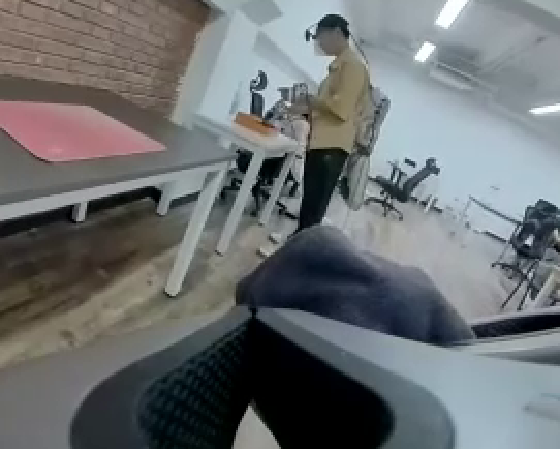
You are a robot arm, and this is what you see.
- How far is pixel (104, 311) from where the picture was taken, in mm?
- 1193 millimeters
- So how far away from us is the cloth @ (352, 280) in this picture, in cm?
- 12.5 centimeters
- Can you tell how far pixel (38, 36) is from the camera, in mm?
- 850 millimeters
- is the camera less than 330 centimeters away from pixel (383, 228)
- no
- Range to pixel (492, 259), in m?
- 5.111 meters
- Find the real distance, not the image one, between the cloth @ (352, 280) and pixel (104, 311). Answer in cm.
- 135.2 centimeters
